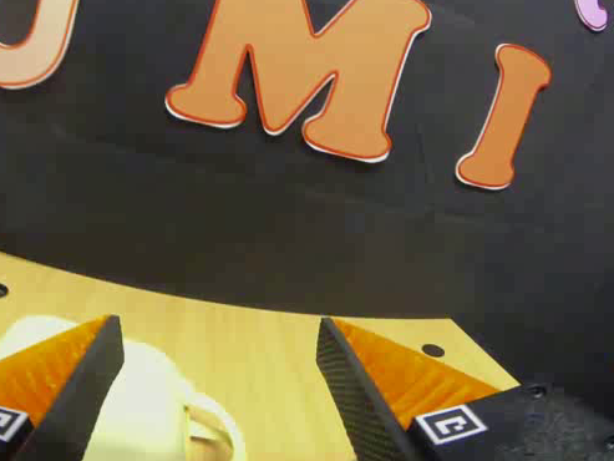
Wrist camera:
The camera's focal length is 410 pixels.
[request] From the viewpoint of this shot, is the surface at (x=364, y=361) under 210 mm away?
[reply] Yes.
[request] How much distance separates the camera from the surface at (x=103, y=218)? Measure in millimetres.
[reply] 647 mm.
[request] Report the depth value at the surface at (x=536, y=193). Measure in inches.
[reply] 30.7 in.
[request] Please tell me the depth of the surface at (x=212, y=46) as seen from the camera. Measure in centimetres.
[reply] 51.4 cm.
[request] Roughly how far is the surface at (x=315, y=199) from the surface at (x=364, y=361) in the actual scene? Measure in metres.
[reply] 0.566 m.
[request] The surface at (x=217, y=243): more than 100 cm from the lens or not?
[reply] No.
